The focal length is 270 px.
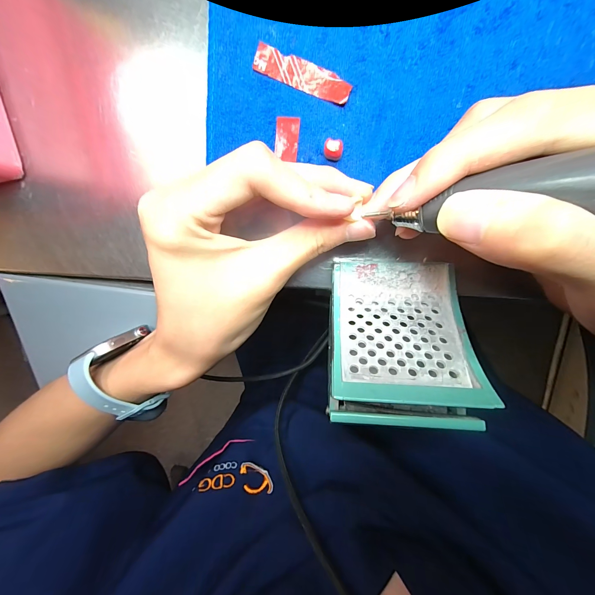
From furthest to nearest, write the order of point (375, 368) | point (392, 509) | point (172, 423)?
point (172, 423) > point (392, 509) > point (375, 368)

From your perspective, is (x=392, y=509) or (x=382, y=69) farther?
(x=392, y=509)

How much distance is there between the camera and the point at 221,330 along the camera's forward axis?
13.8 cm

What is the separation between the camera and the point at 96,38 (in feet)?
0.773

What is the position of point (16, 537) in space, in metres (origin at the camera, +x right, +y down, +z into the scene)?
(-0.194, 0.166, 0.187)

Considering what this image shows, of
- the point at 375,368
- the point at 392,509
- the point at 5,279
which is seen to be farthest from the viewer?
the point at 5,279

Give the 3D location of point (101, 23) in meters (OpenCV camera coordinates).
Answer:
(-0.177, -0.246, 0.244)

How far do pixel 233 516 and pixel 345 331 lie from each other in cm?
16.5

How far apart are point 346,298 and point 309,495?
0.149m

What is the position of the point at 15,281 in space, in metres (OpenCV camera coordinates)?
(-0.249, -0.014, 0.239)

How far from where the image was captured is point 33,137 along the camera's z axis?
0.630 ft

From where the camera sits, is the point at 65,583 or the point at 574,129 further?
the point at 65,583

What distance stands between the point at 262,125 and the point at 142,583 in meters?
0.289

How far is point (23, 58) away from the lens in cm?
18.9

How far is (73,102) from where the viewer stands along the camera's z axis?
0.706 ft

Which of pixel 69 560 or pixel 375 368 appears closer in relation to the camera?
pixel 375 368

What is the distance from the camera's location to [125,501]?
232 millimetres

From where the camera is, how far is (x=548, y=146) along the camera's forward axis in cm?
8.1

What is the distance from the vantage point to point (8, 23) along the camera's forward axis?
18.4 cm

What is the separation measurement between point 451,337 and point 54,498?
0.305 meters

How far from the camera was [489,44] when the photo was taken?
0.145 meters

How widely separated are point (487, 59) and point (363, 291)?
0.463ft

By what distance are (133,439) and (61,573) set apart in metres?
1.245
